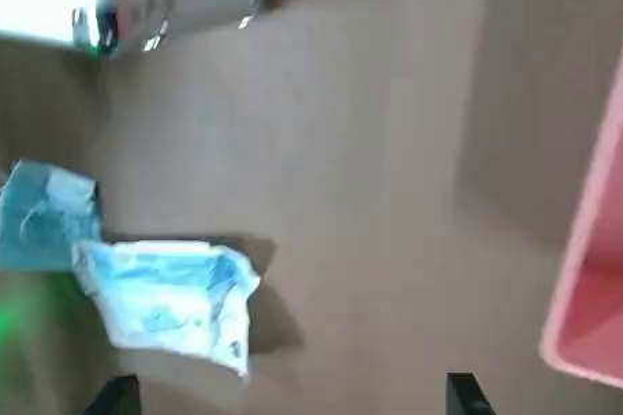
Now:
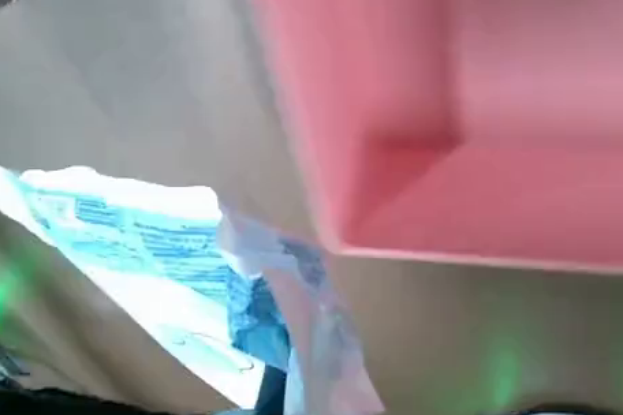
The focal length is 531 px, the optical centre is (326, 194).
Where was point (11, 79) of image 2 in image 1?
[174, 101]
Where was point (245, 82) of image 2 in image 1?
[440, 164]
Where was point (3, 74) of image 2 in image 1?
[168, 93]
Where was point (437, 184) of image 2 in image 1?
out of view
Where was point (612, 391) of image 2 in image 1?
out of view
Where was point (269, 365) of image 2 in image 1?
moved
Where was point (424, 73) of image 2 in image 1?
out of view
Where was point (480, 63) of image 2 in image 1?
out of view
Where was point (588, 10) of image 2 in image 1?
out of view
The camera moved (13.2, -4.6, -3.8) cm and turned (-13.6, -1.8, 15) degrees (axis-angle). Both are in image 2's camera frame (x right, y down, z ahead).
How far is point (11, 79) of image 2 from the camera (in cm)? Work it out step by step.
In image 1: (174, 101)
Lens distortion: small
Corrected for the turn = (174, 101) rotated by (13.6, 1.8, -15) degrees = (146, 10)
Disparity in x = 146 - 11 = 135 px
Pixels from centre = 146 - 326 = -180 px
Depth = (focal length · move right - pixels from centre · move ahead) / disparity = (531 · 13.2 - (-180) · (-3.8)) / 135 = (7009.2 - 684) / 135 = 6325.2 / 135 = 46.9 cm
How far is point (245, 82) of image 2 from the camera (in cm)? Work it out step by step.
In image 1: (440, 164)
Lens distortion: small
Corrected for the turn = (440, 164) rotated by (13.6, 1.8, -15) degrees = (434, 1)
Disparity in x = 434 - 245 = 189 px
Pixels from centre = 434 - 326 = 108 px
Depth = (focal length · move right - pixels from centre · move ahead) / disparity = (531 · 13.2 - 108 · (-3.8)) / 189 = (7009.2 - (-410.4)) / 189 = 7419.6 / 189 = 39.3 cm
